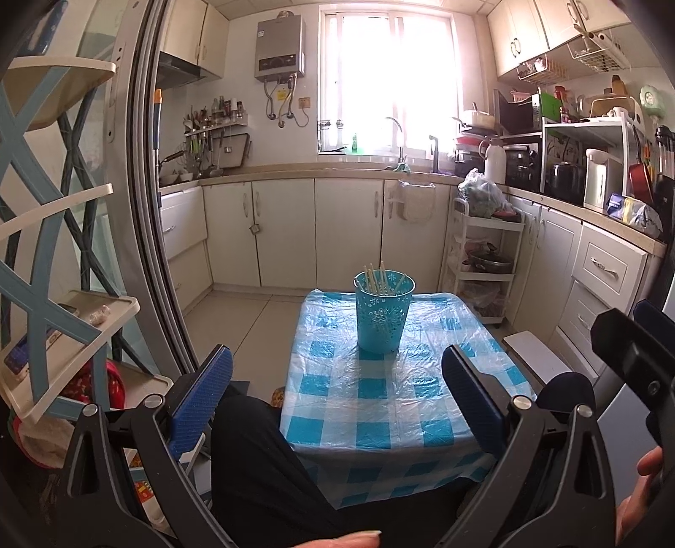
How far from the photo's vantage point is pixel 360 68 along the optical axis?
151.0 cm

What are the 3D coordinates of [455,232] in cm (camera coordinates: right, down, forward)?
(63.0, -22.0, 125.3)

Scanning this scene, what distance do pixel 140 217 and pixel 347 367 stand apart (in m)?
0.491

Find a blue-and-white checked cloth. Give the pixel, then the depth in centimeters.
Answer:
(379,400), 43.4 centimeters

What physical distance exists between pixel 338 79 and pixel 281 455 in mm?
2144

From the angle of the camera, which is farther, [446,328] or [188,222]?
[188,222]

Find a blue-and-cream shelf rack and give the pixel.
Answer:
[50, 295]

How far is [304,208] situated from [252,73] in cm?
127.7

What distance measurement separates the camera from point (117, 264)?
36.8 centimetres

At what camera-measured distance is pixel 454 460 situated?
359 millimetres

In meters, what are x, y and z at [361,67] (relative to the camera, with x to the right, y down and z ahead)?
(0.198, -1.565, 1.506)

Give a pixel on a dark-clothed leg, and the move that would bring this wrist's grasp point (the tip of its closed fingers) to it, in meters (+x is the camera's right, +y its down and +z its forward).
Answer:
(262, 463), offset (-0.104, 0.234, 0.154)

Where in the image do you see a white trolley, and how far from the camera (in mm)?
[485, 277], 1160 mm

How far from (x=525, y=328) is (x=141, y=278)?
147.3 centimetres

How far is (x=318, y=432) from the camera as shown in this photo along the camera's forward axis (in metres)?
0.365

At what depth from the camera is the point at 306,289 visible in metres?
1.617

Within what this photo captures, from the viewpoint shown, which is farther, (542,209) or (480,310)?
(480,310)

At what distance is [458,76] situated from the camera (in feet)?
4.504

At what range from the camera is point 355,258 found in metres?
1.486

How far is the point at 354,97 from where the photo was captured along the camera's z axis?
160.9cm

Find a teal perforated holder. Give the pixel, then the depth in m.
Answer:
(383, 314), 0.506 m

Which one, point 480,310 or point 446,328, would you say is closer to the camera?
point 446,328
